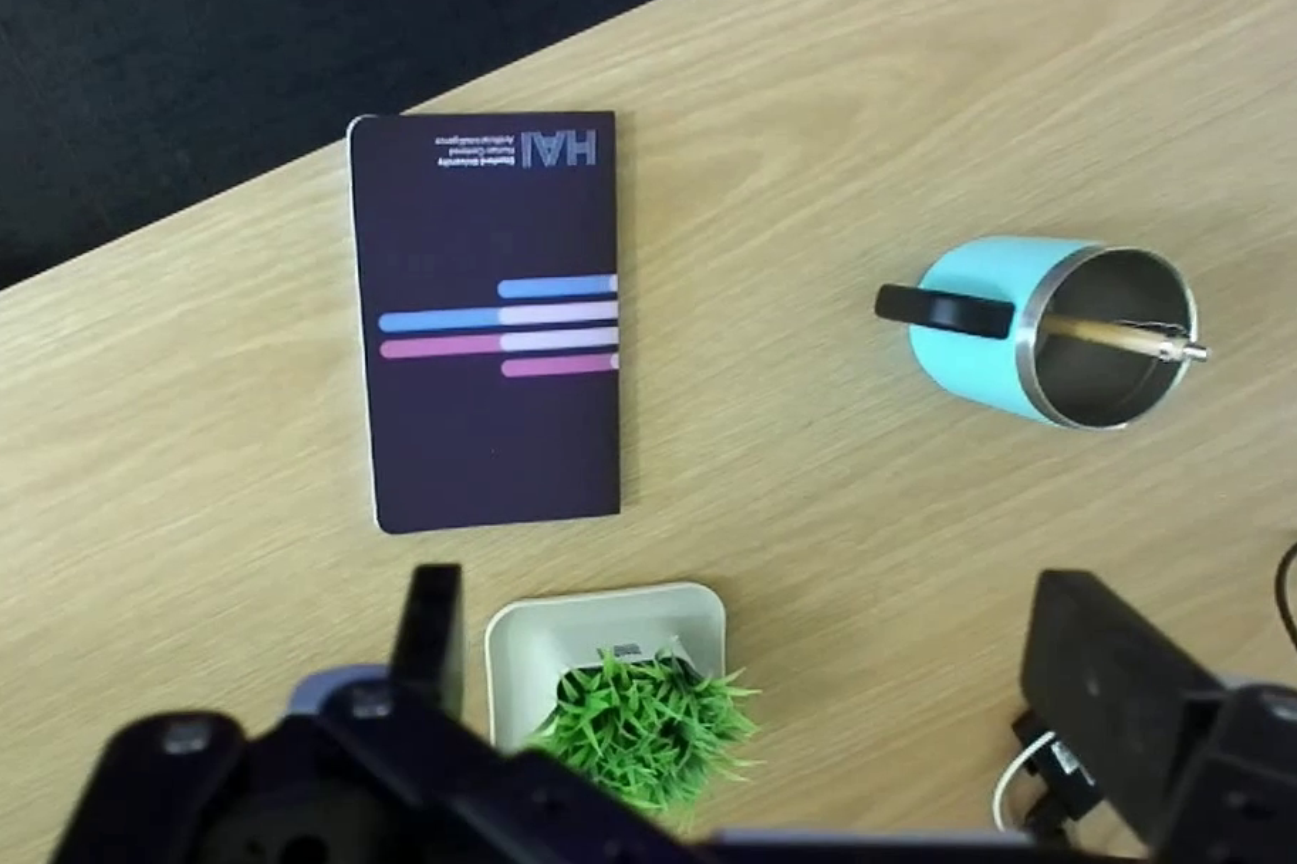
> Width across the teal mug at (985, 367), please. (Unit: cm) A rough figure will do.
9
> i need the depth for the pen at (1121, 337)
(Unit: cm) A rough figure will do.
51
